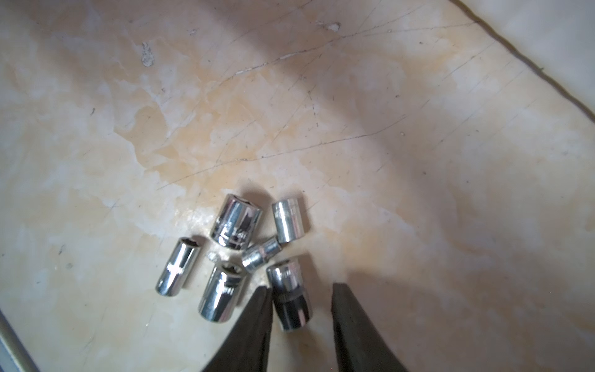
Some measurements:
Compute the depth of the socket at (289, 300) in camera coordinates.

~0.098 metres

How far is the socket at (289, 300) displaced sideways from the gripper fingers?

0.005 metres to the left

